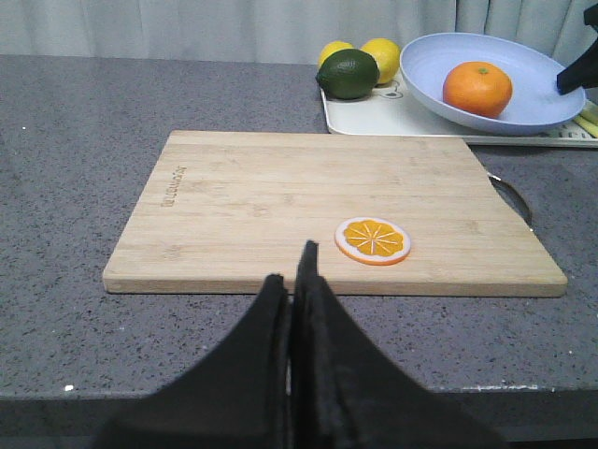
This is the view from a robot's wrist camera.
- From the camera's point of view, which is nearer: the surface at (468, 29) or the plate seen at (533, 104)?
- the plate seen at (533, 104)
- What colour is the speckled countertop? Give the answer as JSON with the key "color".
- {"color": "grey"}
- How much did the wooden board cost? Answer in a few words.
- Can't tell from the photo.
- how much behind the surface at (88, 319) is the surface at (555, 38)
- 19.4 inches
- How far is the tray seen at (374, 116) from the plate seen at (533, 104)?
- 8.0 inches
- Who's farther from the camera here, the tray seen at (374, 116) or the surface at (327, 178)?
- the tray seen at (374, 116)
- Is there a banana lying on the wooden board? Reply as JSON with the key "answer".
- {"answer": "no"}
